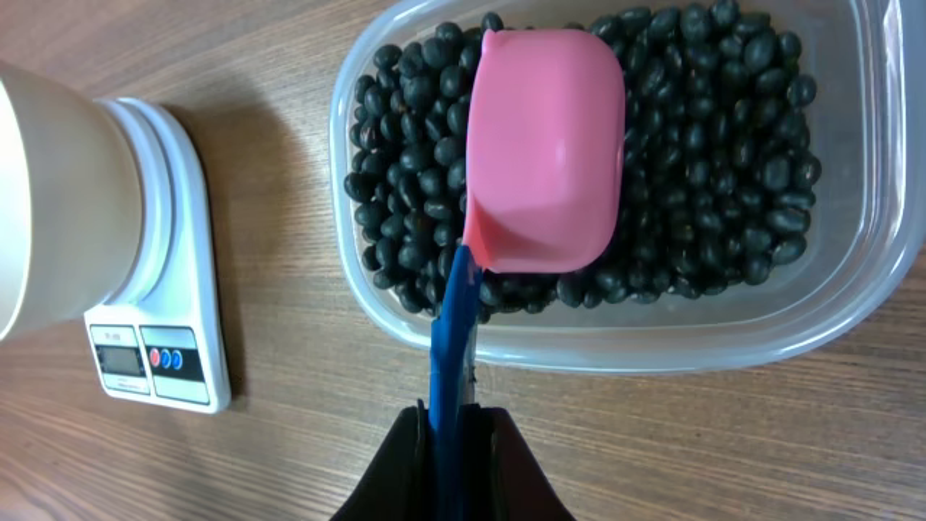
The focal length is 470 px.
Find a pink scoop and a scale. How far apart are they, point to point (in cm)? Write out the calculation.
Pink scoop: pixel (544, 142), depth: about 11.8 cm
Scale: pixel (152, 326), depth: about 32.5 cm
Difference in the image plane: about 24.7 cm
Depth difference = 32.5 - 11.8 = 20.7 cm
Total distance = sqrt(difference in the image plane^2 + depth difference^2) = sqrt(24.7^2 + 20.7^2) = 32.2 cm
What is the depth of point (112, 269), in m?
0.276
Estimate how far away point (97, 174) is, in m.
0.254
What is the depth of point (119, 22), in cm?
35.7
